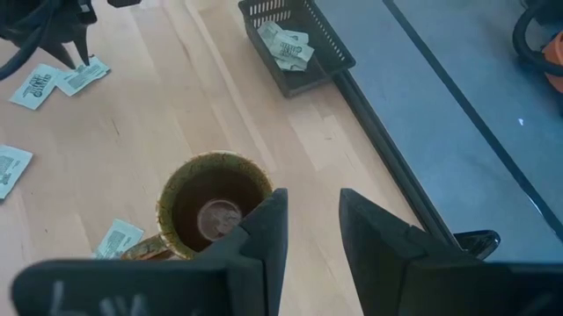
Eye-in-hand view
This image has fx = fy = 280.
Given the gripper's current pointing direction, how far ahead of the fingertips is the brown-gold mug seen at 217,187?
[1] 182 millimeters
[2] 87 millimeters
1
Is the brown-gold mug seen at 217,187 right of the gripper or left of it?
[1] right
[2] left
2
